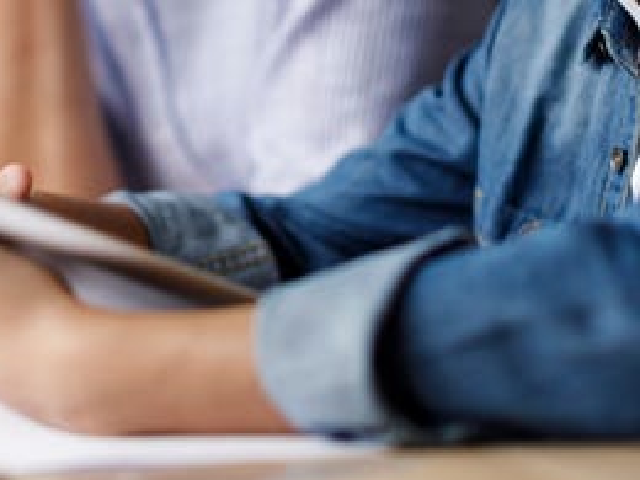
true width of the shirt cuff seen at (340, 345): 2.9 inches
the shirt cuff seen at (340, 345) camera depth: 30.0 inches
